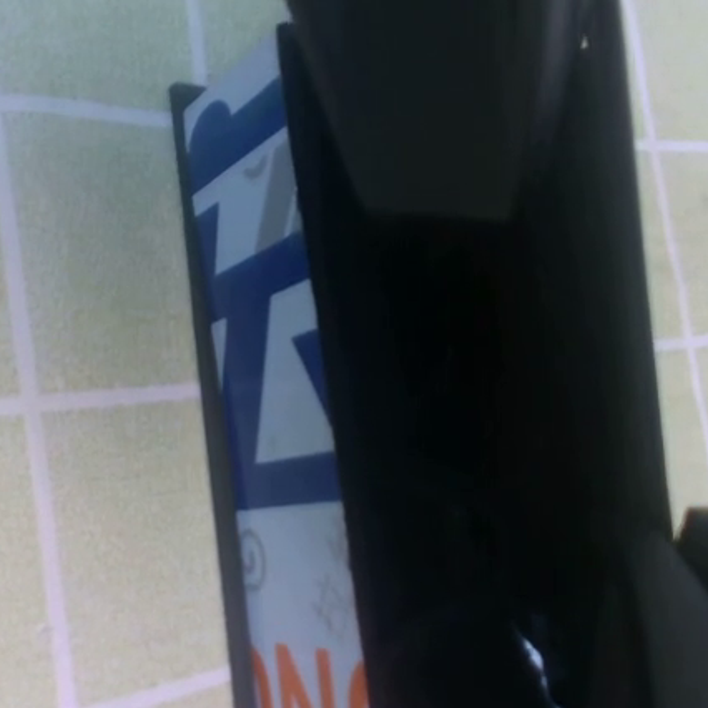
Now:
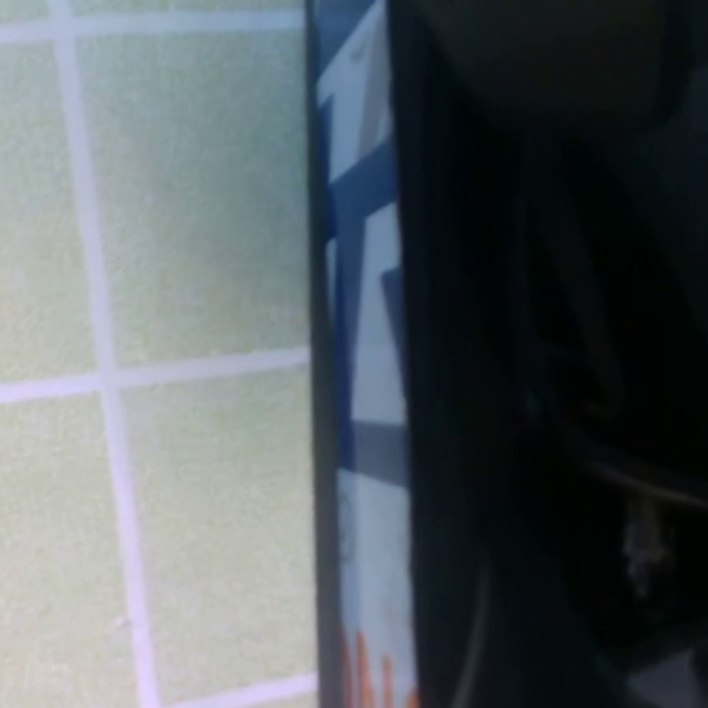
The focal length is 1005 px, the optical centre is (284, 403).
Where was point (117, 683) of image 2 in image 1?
[36, 688]
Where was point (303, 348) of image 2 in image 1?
[190, 383]
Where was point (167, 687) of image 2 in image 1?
[82, 689]
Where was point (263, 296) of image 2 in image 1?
[159, 338]
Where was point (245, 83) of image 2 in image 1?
[140, 164]
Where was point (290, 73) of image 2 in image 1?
[175, 160]
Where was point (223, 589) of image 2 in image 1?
[131, 595]
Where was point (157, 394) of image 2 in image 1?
[71, 419]
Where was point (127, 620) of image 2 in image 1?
[46, 627]
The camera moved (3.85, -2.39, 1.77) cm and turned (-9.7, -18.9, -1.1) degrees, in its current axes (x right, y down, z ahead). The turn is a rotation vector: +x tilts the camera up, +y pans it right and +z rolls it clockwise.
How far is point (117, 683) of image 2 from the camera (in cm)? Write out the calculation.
Match in image 1: (36, 688)
Lens distortion: small
Without the rotation = (36, 688) rotated by (9.7, 18.9, 1.1) degrees = (372, 503)
Parallax in x = 372 − 117 = 255 px
Pixels from centre = 372 − 284 = 88 px
Depth = (focal length × move right − pixels from centre × move ahead) / parallax = (1005 × 3.85 − 88 × 1.77) / 255 = (3869.25 − 155.76) / 255 = 3713.49 / 255 = 14.6 cm
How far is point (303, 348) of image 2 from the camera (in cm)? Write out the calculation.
Match in image 1: (190, 383)
Lens distortion: small
Without the rotation = (190, 383) rotated by (9.7, 18.9, 1.1) degrees = (531, 208)
Parallax in x = 531 − 303 = 228 px
Pixels from centre = 531 − 284 = 247 px
Depth = (focal length × move right − pixels from centre × move ahead) / parallax = (1005 × 3.85 − 247 × 1.77) / 228 = (3869.25 − 437.19) / 228 = 3432.06 / 228 = 15.1 cm
